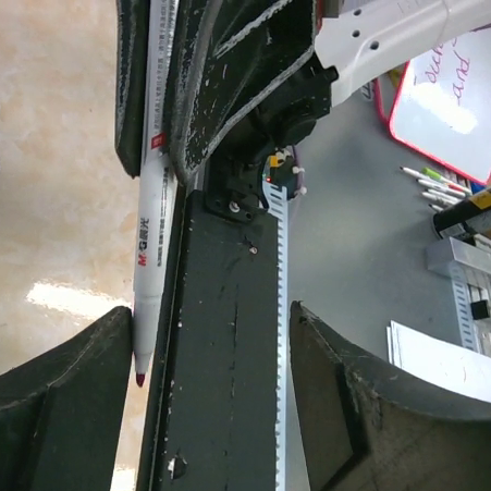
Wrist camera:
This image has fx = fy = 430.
lateral correction for the marker at pixel 156,185 = Left
remaining stroke from the jaw tips to the marker at pixel 156,185 = 0.015 m
